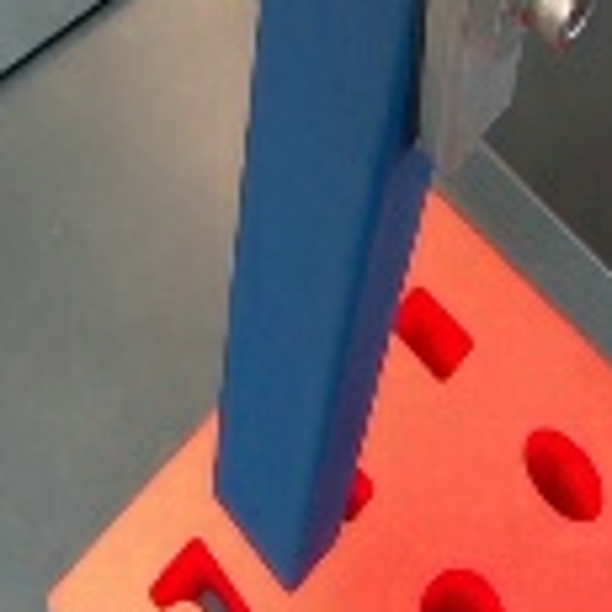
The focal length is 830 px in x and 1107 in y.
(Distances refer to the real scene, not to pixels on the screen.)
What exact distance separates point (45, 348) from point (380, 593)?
0.205 meters

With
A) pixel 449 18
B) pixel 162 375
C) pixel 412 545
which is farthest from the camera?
pixel 162 375

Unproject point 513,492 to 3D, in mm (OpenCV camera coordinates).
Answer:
(88, 59, 355)

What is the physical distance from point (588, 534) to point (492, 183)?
7.26 inches

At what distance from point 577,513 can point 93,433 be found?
0.233m

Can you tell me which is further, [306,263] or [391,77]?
[306,263]

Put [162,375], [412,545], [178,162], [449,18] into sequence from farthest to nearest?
[178,162] > [162,375] > [412,545] > [449,18]

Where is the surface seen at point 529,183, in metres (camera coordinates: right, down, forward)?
(0.130, -0.054, 0.478)

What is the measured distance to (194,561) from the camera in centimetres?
35.7

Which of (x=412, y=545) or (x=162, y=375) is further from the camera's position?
(x=162, y=375)

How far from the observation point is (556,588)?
33.9cm

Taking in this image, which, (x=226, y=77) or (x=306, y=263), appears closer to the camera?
(x=306, y=263)

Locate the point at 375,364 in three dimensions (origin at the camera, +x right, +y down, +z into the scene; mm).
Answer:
(15, 9, 182)

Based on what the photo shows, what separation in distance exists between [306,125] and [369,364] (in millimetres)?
49

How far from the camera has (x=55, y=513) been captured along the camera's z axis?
0.402 m

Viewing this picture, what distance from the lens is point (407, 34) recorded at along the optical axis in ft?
0.399

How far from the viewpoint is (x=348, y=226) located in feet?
0.485

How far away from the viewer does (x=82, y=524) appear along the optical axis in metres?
0.400

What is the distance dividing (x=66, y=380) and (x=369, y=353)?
11.39 inches

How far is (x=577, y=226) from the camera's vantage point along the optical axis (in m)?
0.463

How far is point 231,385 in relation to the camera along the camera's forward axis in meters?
0.202

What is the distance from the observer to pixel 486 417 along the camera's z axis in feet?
1.208

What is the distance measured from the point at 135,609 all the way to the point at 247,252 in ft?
0.642
